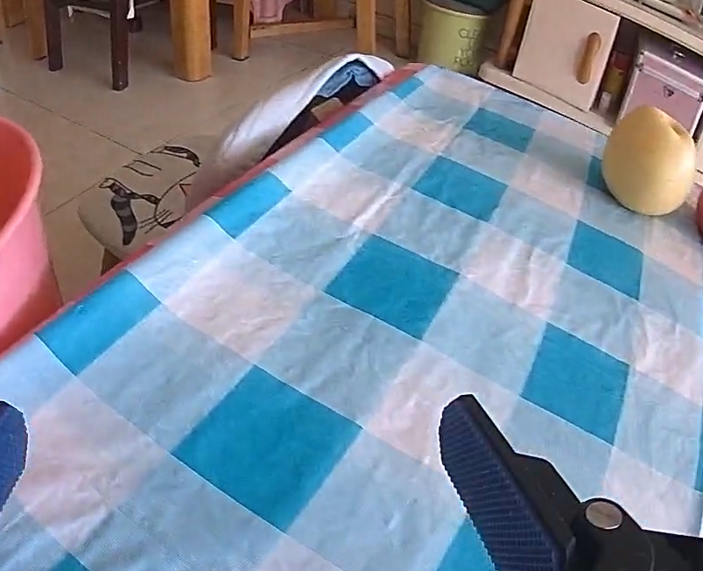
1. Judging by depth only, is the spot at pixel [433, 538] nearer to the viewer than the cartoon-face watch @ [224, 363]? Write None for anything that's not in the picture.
None
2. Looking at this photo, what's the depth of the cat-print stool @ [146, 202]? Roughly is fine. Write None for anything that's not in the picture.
59 centimeters
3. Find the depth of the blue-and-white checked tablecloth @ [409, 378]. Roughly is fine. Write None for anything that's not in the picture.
24 centimeters
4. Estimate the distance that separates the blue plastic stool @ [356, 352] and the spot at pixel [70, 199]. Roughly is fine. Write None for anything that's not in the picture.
None
